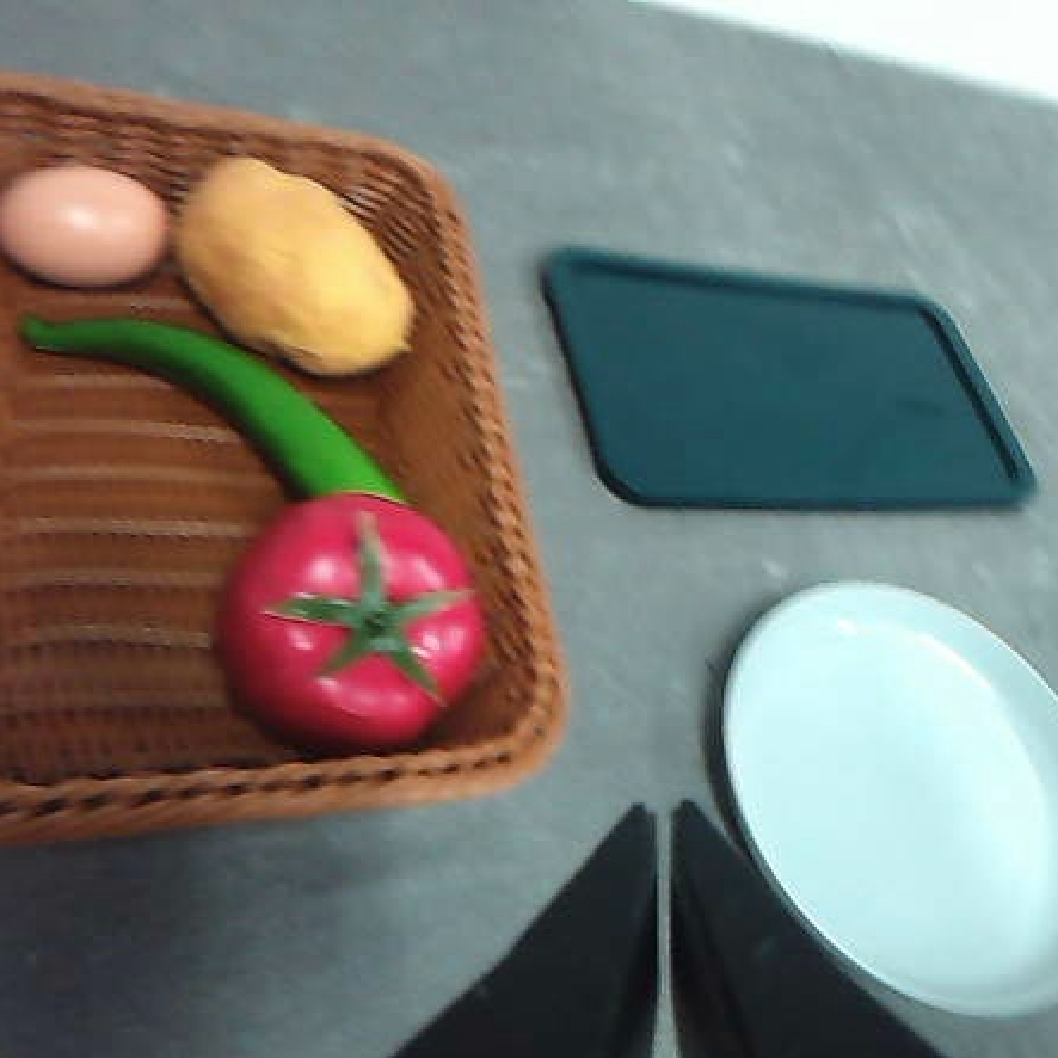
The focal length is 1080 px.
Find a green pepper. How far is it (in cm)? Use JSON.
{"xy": [230, 400], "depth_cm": 39.2}
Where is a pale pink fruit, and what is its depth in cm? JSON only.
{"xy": [82, 223], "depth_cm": 39.6}
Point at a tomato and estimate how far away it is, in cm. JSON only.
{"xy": [349, 629], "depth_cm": 31.3}
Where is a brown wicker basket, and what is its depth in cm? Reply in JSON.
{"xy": [500, 629], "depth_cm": 36.2}
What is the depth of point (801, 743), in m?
0.45
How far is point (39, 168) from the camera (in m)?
0.41
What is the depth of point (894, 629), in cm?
50.0
